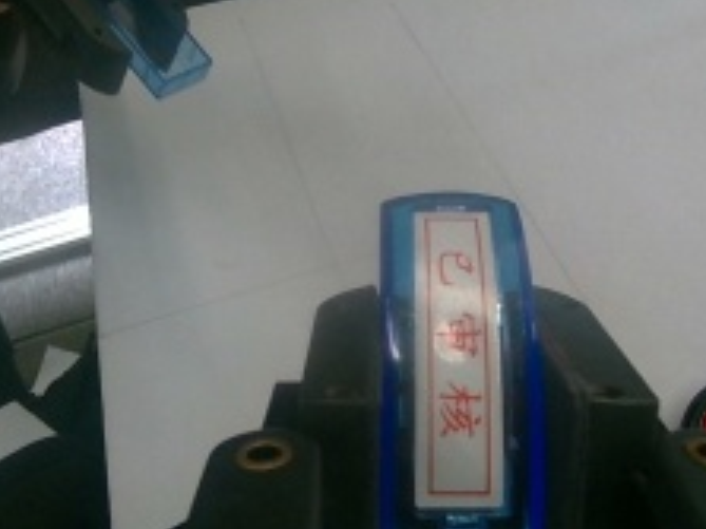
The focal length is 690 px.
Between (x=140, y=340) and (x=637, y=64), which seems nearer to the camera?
(x=140, y=340)

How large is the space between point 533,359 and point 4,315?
133.6cm

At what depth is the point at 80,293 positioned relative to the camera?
4.124ft

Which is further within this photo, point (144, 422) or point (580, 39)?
point (580, 39)

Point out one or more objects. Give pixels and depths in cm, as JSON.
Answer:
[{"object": "stamp", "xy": [460, 388], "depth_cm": 8.0}]

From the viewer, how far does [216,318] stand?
29.9 centimetres

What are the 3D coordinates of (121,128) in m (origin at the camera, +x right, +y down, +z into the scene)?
(-0.128, -0.075, 0.395)

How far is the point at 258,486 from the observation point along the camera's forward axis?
0.208ft

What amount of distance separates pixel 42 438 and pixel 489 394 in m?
0.29

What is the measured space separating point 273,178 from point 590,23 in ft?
0.69

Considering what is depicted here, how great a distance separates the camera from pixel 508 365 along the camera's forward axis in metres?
0.08

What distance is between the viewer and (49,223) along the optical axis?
4.537 feet

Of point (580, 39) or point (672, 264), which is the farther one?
point (580, 39)

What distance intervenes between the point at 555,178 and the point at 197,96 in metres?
0.21

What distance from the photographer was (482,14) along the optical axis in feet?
1.39

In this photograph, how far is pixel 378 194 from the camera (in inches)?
13.23

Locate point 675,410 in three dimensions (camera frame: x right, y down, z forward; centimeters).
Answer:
(11.8, 5.3, 24.3)

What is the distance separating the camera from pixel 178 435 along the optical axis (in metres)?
0.27
